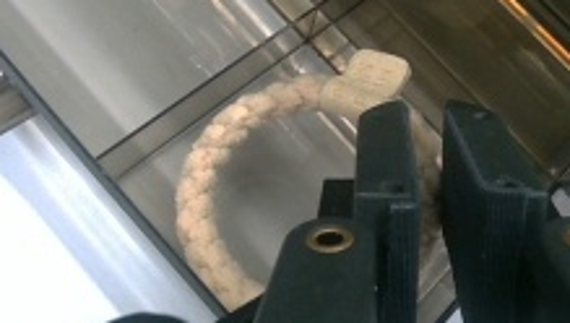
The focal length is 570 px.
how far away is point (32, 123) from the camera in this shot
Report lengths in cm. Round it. 14 cm
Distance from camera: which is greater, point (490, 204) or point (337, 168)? point (337, 168)
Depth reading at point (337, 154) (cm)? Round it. 15 cm
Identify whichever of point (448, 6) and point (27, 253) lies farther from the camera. point (27, 253)
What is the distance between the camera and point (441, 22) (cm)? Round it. 12 cm
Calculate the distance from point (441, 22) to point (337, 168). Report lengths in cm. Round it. 5 cm
